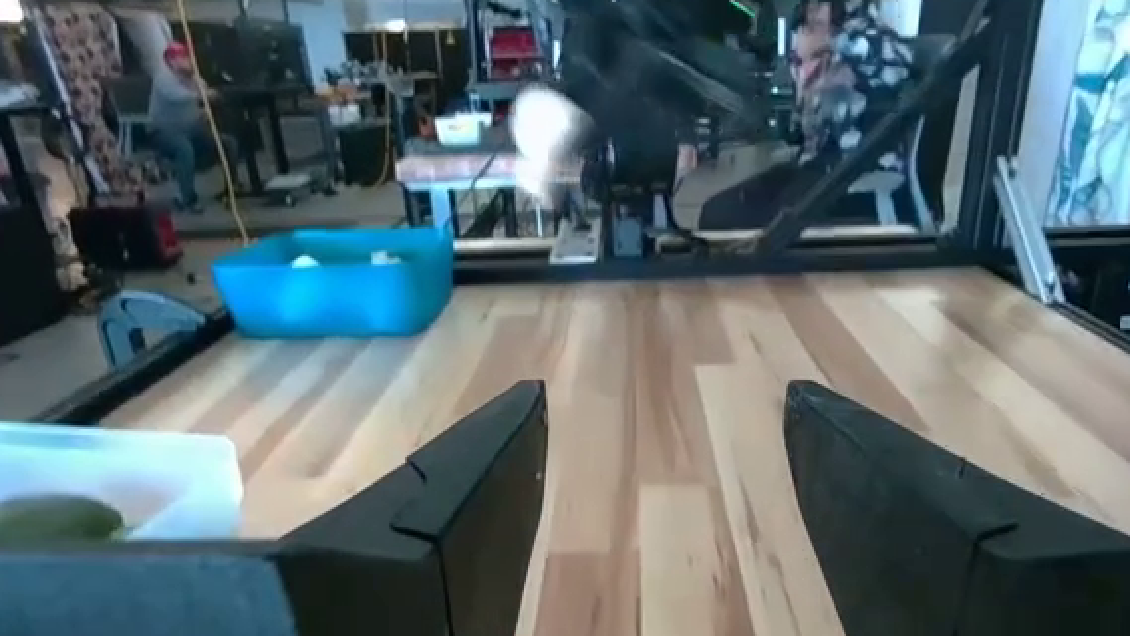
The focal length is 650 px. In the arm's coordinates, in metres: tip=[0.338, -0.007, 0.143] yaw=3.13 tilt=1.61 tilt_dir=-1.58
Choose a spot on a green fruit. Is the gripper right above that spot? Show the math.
Green fruit: pixel (44, 517)
Where the gripper would land: below the picture
Error right in the picture ≈ -0.246 m
Error up in the picture ≈ 0.118 m
Picture right, in the arm's axes = (cos(yaw), sin(yaw)) = (cos(3.13), sin(3.13)) = (-1.000, 0.012)
Picture up, in the arm's axes = (-sin(yaw), cos(yaw)) = (-0.012, -1.000)
Move = error right × picture right + error up × picture up = -0.246 × (-1.000, 0.012) + 0.118 × (-0.012, -1.000) = (0.245, -0.121) m
Goal = tip + move = (0.338, -0.007) + (0.245, -0.121) = (0.583, -0.128) m
Distance to move = √(0.245² + (-0.121)²) = 0.273 m
Lined up (within 0.02 m)? 0.273 ≥ 0.02, so no
